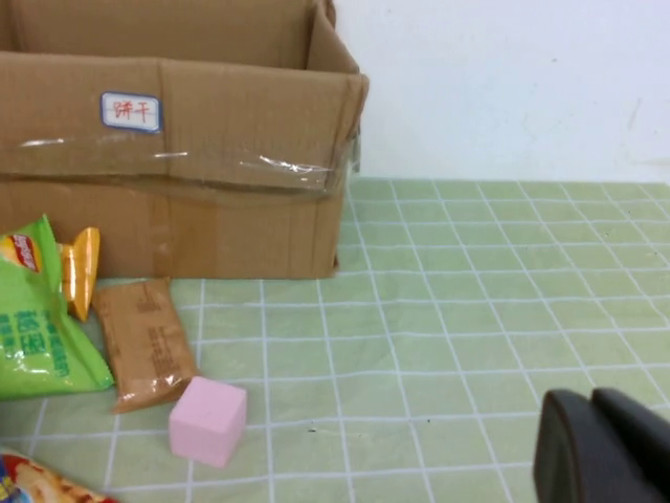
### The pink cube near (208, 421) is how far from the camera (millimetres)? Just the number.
388

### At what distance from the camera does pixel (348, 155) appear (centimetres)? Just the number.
48.1

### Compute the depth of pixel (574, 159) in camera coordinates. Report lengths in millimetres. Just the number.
733

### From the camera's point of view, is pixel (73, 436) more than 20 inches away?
No

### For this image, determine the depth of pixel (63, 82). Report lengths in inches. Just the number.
16.5

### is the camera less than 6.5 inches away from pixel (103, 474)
No

